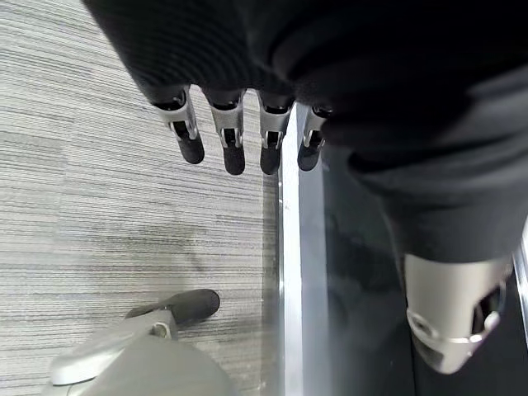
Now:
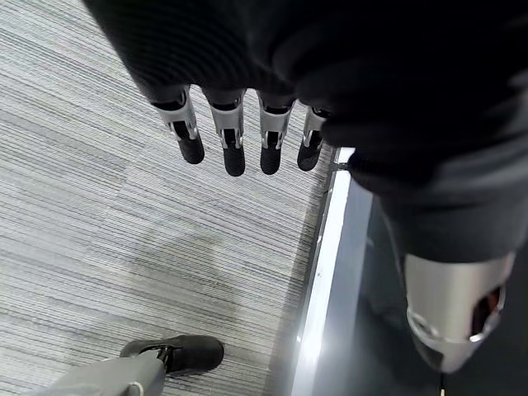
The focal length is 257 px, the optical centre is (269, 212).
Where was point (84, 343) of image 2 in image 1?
[86, 325]
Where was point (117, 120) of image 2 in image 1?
[33, 97]
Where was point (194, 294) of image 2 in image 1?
[176, 255]
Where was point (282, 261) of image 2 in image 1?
[252, 206]
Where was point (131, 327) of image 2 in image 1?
[126, 298]
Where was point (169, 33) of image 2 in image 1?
on the gripper
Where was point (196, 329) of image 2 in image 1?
[189, 285]
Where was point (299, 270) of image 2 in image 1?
[269, 210]
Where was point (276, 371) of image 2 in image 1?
[269, 300]
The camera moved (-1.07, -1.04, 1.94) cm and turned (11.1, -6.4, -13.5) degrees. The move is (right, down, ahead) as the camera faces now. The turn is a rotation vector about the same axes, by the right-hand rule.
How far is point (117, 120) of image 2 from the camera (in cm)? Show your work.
Same point in image 1: (33, 97)
Lens distortion: small
Without the rotation = (33, 97) rotated by (-11.1, 6.4, 13.5) degrees = (118, 119)
Parallax in x = 118 - 117 = 1 px, too small to triangulate
Depth ≈ 54.4 cm
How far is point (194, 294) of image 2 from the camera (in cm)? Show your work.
Same point in image 1: (176, 255)
Lens distortion: small
Without the rotation = (176, 255) rotated by (-11.1, 6.4, 13.5) degrees = (191, 285)
Parallax in y = 285 - 294 = -9 px, too small to triangulate
Depth ≈ 50.8 cm
